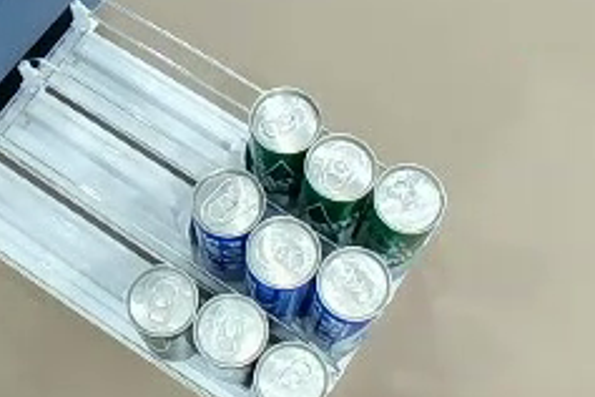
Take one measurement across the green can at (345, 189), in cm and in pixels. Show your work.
True span ≈ 4.9 cm
Opposite edges: (304, 171), (368, 200)
Span in pixels = √((368 − 304)² + (200 − 171)²) = 70 px
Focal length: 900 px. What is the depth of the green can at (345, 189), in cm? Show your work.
Depth = focal length × true span / span in pixels = 900 × 4.9 / 70 = 63.0 cm
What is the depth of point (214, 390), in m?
0.723
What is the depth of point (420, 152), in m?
0.772
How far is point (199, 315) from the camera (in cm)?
62.3
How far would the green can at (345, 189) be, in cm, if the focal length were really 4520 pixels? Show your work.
Depth = focal length × true span / span in pixels = 4520 × 4.9 / 70 = 316.4 cm
